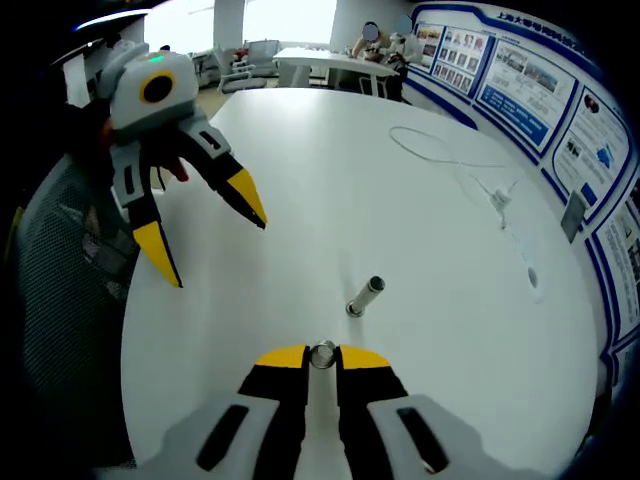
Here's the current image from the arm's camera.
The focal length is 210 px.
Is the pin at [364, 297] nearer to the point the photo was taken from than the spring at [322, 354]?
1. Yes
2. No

2

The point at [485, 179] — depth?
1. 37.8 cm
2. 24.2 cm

1

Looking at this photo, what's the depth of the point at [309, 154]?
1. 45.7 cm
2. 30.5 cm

2

